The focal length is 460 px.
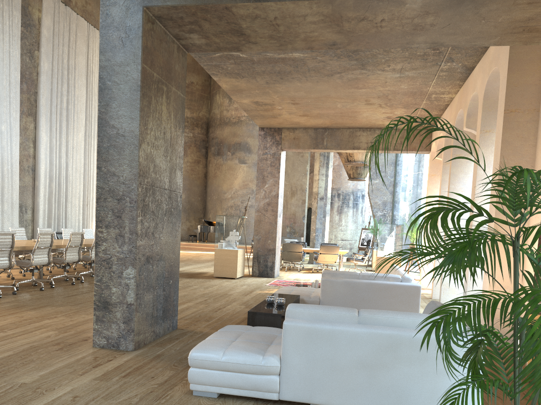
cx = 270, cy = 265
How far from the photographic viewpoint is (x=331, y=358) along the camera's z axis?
10.6ft

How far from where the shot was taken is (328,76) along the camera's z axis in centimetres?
774

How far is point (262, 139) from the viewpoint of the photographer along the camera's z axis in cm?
1191

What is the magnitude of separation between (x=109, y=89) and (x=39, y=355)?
2574 millimetres

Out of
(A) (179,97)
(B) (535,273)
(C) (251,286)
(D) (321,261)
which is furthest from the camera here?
(D) (321,261)

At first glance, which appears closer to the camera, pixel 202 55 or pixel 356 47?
pixel 356 47

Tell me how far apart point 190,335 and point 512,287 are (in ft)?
12.6

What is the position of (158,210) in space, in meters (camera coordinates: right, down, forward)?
(-1.18, -0.58, 4.90)

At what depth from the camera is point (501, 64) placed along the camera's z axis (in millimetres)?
5625

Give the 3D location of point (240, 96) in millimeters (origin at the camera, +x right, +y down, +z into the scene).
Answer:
(-590, -3337, 9184)

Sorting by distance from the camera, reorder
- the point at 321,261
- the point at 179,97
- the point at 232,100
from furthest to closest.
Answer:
the point at 232,100 → the point at 321,261 → the point at 179,97

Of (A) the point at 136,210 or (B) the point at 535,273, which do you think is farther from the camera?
(A) the point at 136,210

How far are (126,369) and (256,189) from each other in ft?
28.2

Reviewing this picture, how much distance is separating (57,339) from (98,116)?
2.31 meters

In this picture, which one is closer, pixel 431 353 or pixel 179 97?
pixel 431 353

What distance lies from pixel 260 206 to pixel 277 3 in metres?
7.97

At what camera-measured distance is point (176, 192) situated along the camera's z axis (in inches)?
210

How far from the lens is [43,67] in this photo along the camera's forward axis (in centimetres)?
1523

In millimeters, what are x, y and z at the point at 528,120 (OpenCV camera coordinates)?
(2961, -1666, 5338)

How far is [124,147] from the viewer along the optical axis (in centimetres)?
443

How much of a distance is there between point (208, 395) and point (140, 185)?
218 cm

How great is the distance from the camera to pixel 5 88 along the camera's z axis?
13710 mm

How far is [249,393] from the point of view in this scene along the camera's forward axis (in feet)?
11.0
